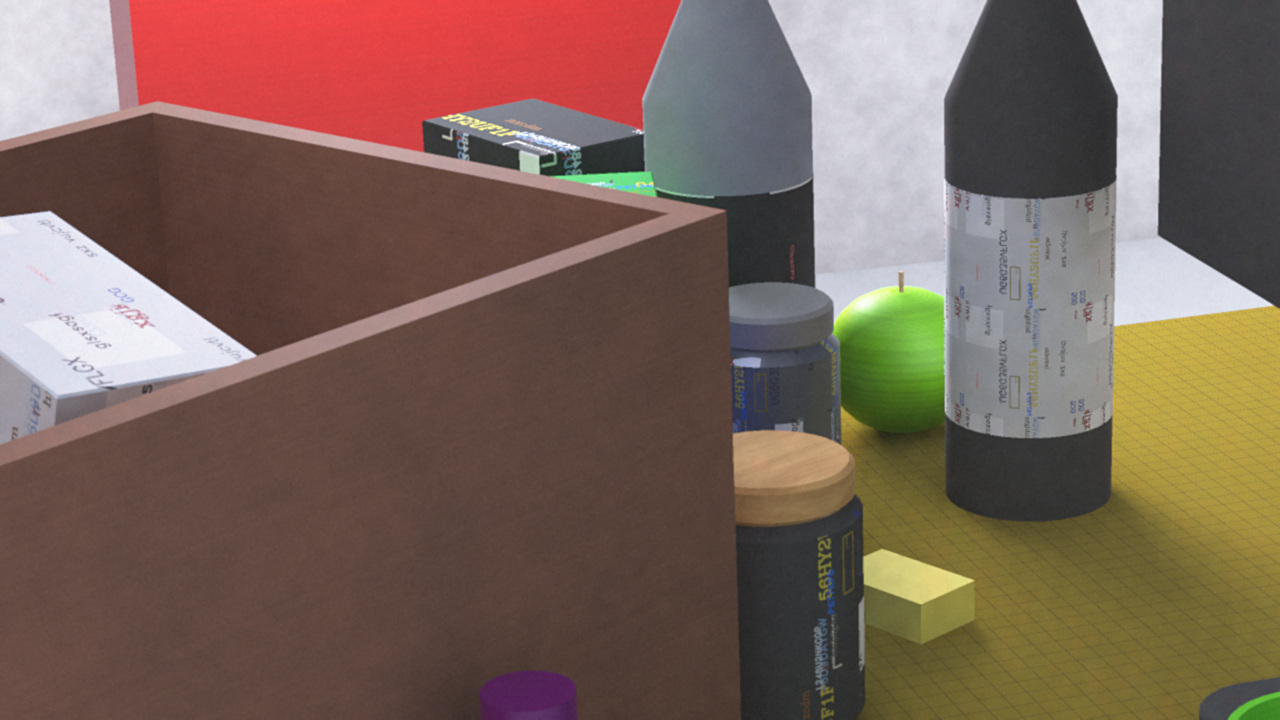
<question>depth of the jar at [798, 578]
A rough figure will do.</question>
<answer>1036 mm</answer>
<question>depth of pixel [905, 308]
A rough figure will do.</question>
<answer>1356 mm</answer>
<question>depth of pixel [829, 505]
A rough figure will do.</question>
<answer>1038 mm</answer>
<question>depth of the block at [914, 597]
A rough figure will do.</question>
<answer>1149 mm</answer>
<question>depth of pixel [257, 583]
A rough figure will do.</question>
<answer>825 mm</answer>
<question>depth of pixel [222, 293]
A rough figure will do.</question>
<answer>1132 mm</answer>
